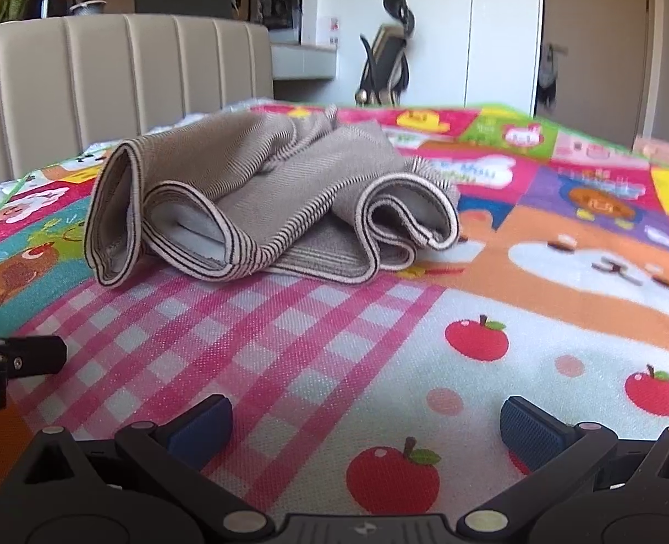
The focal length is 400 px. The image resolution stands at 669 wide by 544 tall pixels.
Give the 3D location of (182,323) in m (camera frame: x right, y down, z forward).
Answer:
(-0.075, 0.024, 0.192)

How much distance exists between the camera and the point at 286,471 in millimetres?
123

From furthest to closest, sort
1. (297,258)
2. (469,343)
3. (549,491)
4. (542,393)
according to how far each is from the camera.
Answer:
(297,258) → (469,343) → (542,393) → (549,491)

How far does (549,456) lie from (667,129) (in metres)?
2.83

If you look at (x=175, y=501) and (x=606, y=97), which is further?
(x=606, y=97)

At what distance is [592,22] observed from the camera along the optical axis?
193.6 cm

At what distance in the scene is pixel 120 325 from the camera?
192 mm

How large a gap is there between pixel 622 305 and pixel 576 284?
0.108 feet

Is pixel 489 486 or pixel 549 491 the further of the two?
pixel 489 486

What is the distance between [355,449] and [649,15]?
323.5cm

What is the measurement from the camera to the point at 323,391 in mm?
154

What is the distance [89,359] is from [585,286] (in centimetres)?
27.9

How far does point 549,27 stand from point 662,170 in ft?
7.29

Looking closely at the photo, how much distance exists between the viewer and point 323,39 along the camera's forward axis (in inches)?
86.42

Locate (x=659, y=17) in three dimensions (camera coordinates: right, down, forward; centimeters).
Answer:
(210.7, -179.1, 169.6)

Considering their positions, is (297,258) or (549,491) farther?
(297,258)

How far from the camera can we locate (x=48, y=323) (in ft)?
0.64

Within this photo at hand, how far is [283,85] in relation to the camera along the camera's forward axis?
7.079ft

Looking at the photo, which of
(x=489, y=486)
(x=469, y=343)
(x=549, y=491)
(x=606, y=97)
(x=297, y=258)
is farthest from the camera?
(x=606, y=97)

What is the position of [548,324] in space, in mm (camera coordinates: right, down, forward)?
(107, 25, 186)

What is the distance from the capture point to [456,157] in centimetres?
51.0

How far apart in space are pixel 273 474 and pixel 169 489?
6.7cm

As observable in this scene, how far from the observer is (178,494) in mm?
61
